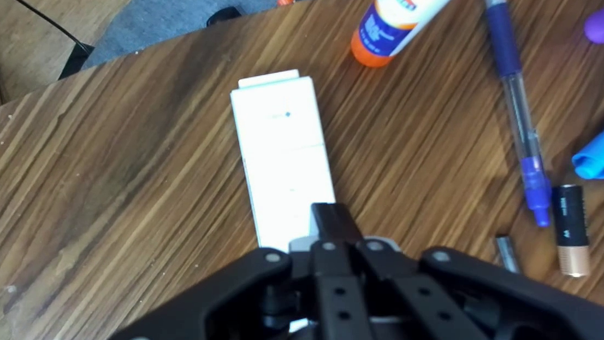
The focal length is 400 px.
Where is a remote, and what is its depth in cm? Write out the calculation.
Location: (281, 151)
Endpoints: (244, 169), (326, 153)
Span in the image = sqrt((326 - 244)^2 + (169 - 153)^2) = 84 px
Real span ≈ 4.4 cm
Depth = focal length * real span / span in the image = 400 * 4.4 / 84 = 21.0 cm
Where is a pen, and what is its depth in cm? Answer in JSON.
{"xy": [516, 96], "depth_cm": 22.3}
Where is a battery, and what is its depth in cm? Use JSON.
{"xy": [569, 228], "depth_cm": 21.6}
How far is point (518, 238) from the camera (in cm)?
22.8
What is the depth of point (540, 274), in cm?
22.7
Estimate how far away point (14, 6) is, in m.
1.184
